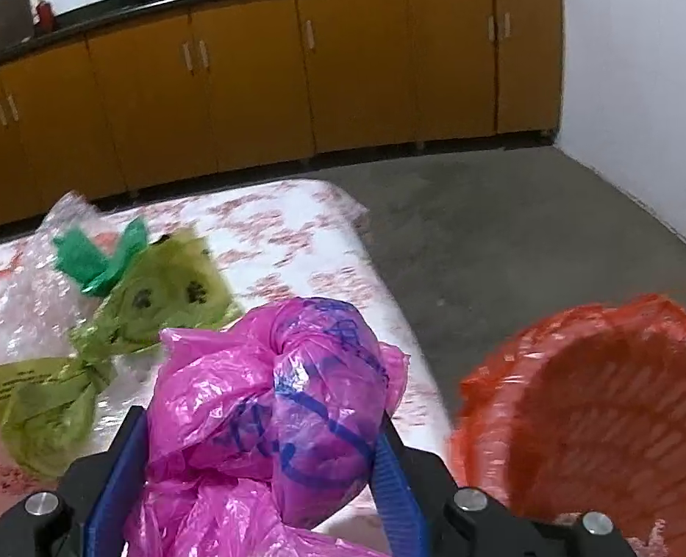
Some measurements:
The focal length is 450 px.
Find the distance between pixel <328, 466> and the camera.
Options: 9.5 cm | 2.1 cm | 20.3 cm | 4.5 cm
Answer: 9.5 cm
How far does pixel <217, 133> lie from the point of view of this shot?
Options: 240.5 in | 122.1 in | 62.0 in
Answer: 62.0 in
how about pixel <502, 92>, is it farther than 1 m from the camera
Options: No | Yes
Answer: Yes
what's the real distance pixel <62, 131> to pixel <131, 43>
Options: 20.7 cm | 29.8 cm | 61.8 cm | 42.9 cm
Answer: 42.9 cm
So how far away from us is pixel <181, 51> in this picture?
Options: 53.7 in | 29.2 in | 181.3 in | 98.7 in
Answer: 53.7 in
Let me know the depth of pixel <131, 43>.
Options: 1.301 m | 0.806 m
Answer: 1.301 m
